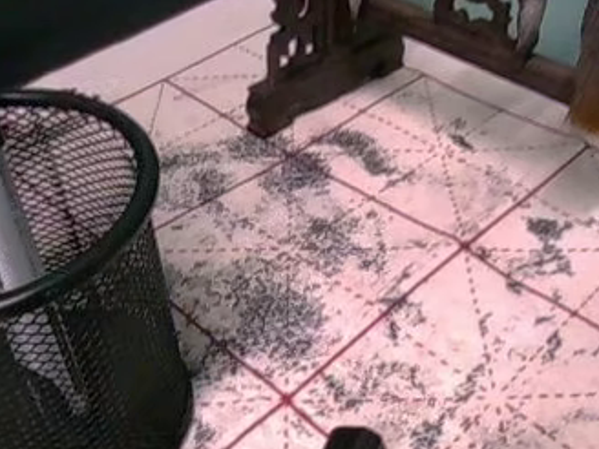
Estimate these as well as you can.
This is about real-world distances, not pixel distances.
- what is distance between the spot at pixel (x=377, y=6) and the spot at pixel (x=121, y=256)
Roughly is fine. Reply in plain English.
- A string stretched from the spot at pixel (x=377, y=6) to the spot at pixel (x=121, y=256) would measure 21 centimeters.
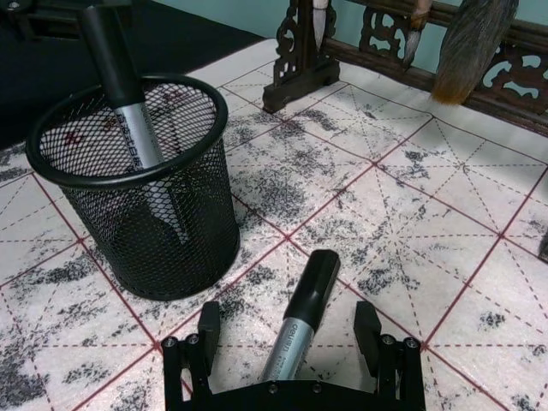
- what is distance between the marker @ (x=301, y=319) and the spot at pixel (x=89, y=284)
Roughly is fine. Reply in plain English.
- A string stretched from the marker @ (x=301, y=319) to the spot at pixel (x=89, y=284) would measure 13 centimeters.
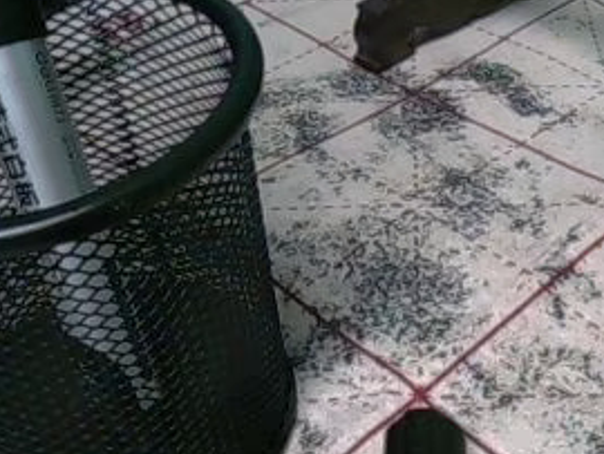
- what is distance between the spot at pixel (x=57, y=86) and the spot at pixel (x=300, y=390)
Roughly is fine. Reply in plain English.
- A string stretched from the spot at pixel (x=57, y=86) to the spot at pixel (x=300, y=390) would measure 9 centimeters.
